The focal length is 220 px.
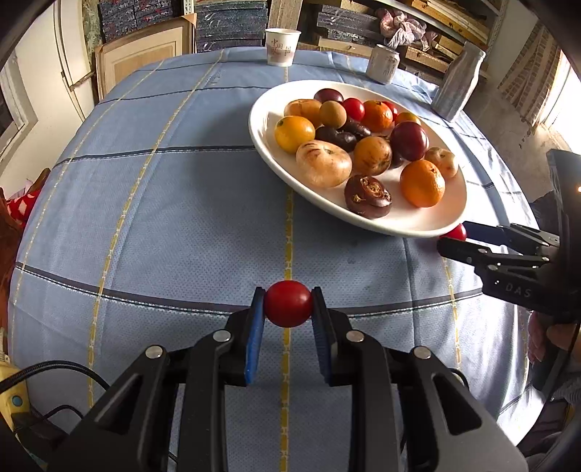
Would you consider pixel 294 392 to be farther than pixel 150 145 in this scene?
No

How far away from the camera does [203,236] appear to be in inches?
6.61

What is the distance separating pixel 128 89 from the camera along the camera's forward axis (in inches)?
11.36

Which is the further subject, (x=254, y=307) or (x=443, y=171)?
(x=443, y=171)

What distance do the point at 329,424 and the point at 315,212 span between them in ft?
0.553

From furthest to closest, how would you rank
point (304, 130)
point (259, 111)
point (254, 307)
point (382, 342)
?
point (259, 111)
point (304, 130)
point (382, 342)
point (254, 307)

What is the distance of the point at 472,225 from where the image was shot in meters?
0.175

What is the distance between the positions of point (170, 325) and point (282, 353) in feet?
0.264

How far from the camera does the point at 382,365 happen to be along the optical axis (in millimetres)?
61

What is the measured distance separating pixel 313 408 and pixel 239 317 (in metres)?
0.090

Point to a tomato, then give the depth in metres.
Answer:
(287, 303), 0.107 metres

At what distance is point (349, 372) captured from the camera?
6.5 cm

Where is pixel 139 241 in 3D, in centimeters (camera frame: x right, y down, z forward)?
(-12.5, 0.2, 15.9)

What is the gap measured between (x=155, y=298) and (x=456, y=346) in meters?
0.256

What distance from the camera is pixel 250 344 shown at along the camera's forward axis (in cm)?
7.7

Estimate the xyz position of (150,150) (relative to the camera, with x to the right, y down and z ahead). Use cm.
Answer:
(-15.9, -10.3, 20.8)

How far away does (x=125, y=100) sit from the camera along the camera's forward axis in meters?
0.264

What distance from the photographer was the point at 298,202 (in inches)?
7.54
